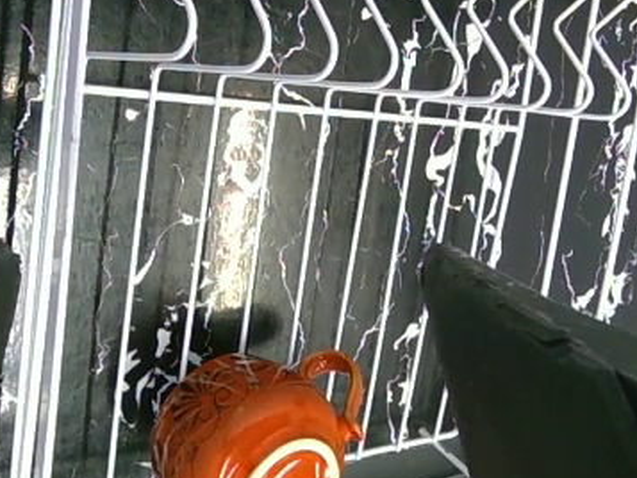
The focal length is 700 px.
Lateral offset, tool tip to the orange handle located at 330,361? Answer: Right by 5.0 cm
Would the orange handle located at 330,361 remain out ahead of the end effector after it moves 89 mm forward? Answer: Nope
